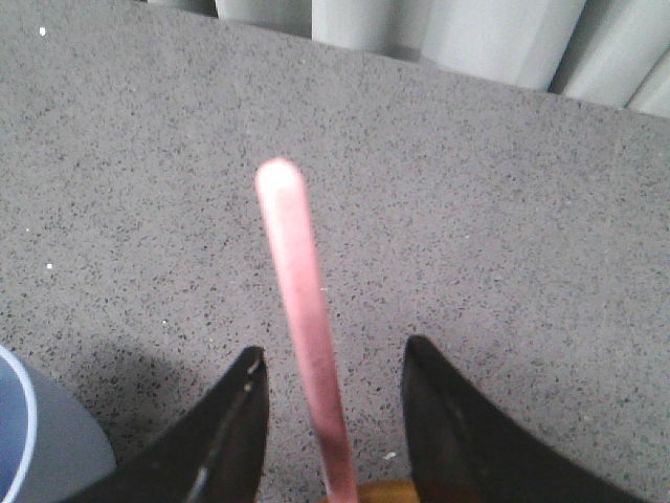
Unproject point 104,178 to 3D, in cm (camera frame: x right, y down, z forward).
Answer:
(-14.9, -4.0, 33.9)

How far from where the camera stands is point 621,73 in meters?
0.352

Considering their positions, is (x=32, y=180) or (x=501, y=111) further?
(x=501, y=111)

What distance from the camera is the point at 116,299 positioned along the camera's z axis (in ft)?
0.973

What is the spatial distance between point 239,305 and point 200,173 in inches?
3.94

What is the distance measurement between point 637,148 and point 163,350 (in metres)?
0.329

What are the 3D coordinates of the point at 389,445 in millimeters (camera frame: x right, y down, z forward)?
(29, 102, 257)

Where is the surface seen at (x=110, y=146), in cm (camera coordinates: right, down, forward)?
(-15.0, -6.3, 35.3)

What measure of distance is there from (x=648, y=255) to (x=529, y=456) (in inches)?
11.53

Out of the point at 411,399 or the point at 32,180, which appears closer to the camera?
the point at 411,399

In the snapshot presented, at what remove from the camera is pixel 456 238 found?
0.317 meters

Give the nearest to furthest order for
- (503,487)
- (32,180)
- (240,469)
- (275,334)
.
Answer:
1. (503,487)
2. (240,469)
3. (275,334)
4. (32,180)

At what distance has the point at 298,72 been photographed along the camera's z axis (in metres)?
0.388

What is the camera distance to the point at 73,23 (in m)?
0.415

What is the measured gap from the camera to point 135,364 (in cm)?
27.7

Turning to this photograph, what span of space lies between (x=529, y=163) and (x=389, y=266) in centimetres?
12.4

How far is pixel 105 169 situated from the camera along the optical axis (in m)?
0.343

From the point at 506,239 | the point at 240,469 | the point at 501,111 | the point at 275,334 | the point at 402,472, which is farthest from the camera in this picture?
the point at 501,111

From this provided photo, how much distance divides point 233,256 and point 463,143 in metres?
0.173

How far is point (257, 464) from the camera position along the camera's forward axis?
9.4 cm

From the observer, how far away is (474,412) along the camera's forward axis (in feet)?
0.267

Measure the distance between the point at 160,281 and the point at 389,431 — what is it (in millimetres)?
154

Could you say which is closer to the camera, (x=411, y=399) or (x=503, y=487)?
(x=503, y=487)
